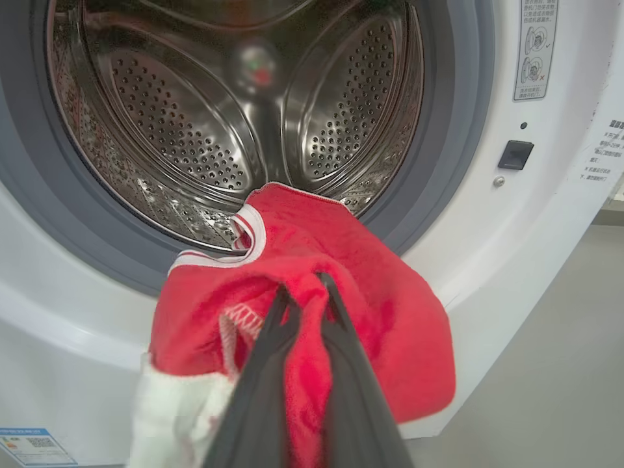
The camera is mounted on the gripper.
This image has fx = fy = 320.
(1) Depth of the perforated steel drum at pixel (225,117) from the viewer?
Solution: Roughly 21.3 inches.
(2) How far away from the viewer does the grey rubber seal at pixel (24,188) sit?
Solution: It's roughly 8.1 inches from the lens.
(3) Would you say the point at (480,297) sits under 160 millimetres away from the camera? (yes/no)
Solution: No
